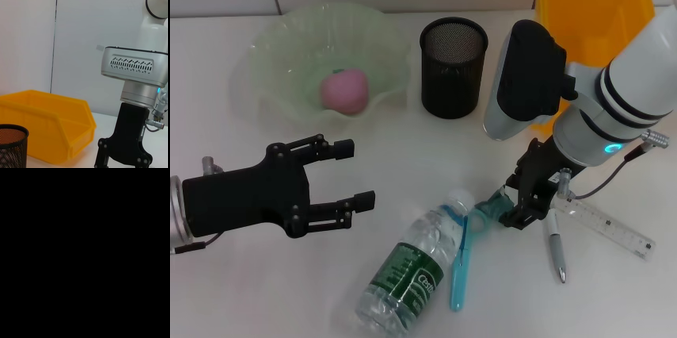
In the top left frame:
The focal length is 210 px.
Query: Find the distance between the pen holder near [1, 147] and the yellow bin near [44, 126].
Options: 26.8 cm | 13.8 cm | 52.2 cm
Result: 13.8 cm
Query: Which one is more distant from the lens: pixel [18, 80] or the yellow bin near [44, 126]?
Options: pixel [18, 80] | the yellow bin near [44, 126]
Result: pixel [18, 80]
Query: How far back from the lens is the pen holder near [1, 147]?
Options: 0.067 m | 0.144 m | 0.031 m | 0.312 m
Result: 0.312 m
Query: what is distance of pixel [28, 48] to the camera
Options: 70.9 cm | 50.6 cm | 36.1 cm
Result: 70.9 cm
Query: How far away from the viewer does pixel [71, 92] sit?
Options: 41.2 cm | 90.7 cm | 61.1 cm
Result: 90.7 cm
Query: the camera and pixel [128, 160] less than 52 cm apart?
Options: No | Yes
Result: Yes
